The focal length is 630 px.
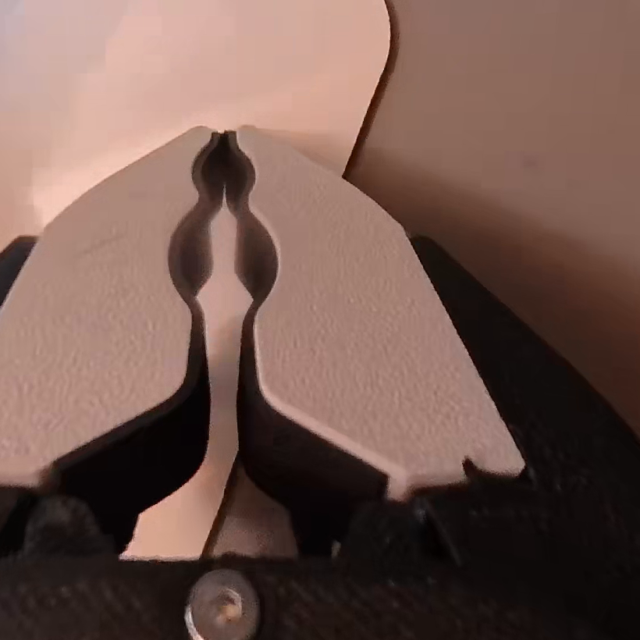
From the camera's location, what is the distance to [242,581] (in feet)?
0.190

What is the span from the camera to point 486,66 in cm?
13.3

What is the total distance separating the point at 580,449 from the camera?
0.076 metres

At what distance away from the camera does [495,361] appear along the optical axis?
0.273ft

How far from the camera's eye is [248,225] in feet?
0.334

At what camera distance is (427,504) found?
0.070m

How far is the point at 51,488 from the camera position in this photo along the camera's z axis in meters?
0.065

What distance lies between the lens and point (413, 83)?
0.445 feet

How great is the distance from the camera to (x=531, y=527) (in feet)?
0.227
